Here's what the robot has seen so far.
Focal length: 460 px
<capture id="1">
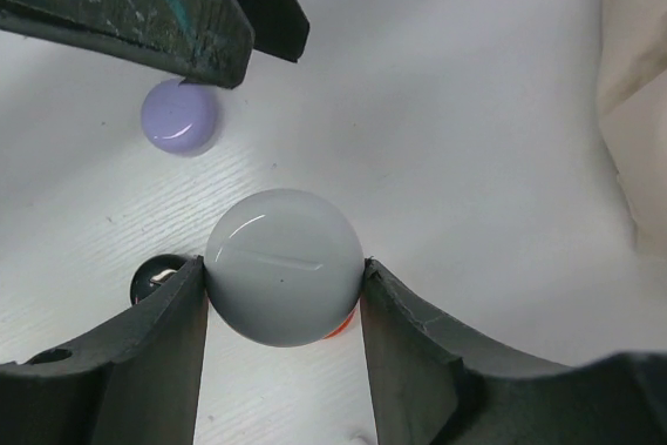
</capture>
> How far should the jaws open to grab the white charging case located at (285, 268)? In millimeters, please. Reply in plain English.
Something like 47 millimetres.
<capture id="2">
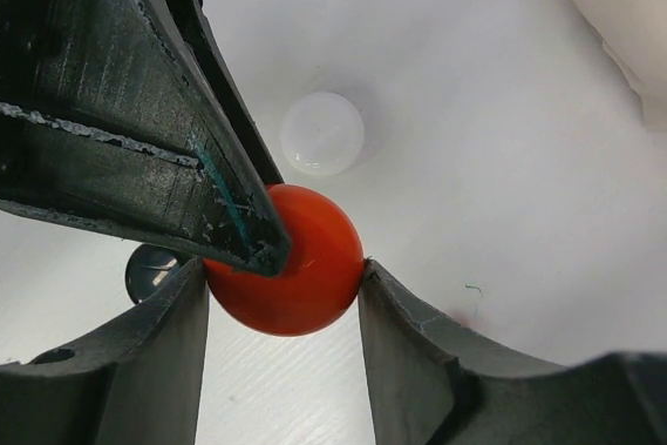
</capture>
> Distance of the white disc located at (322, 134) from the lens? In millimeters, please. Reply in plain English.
262 millimetres.
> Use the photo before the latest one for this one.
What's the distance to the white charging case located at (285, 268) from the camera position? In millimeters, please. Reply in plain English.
Roughly 130 millimetres.
